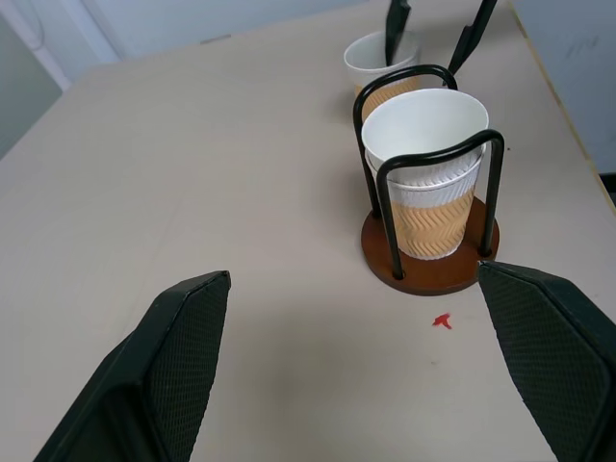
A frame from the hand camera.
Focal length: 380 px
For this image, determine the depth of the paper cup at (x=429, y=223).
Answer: 23.7 cm
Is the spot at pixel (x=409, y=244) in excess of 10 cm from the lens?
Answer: yes
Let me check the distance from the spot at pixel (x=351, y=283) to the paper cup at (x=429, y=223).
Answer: 7.6 cm
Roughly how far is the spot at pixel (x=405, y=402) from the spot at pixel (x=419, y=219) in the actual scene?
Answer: 11.0 cm
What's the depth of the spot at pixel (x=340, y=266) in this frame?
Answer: 29.2 cm
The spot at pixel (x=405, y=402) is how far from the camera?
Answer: 22.5 cm
